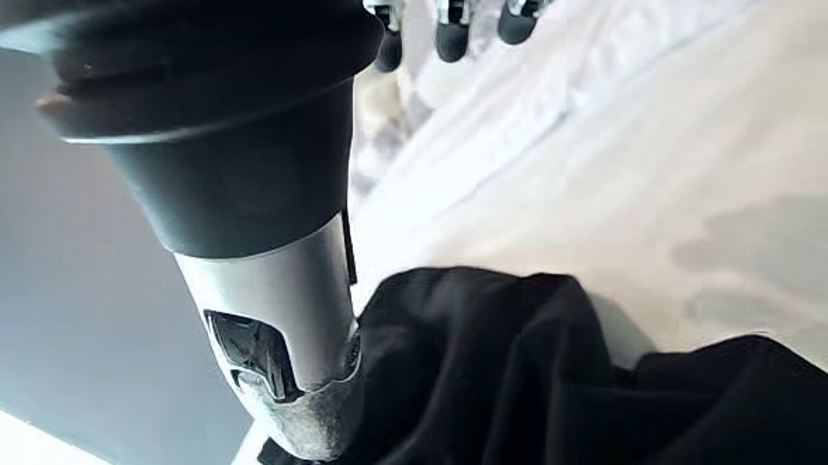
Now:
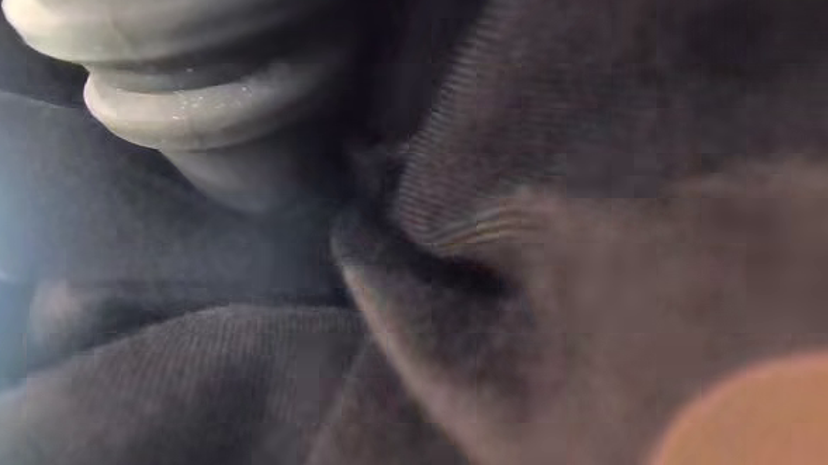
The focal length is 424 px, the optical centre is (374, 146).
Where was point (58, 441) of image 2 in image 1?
out of view
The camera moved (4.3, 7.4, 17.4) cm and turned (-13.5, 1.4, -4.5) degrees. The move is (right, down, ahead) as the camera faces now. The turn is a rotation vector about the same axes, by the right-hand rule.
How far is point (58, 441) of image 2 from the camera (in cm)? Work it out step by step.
Same point in image 1: out of view, so can't triangulate
Estimated depth: about 5.3 cm
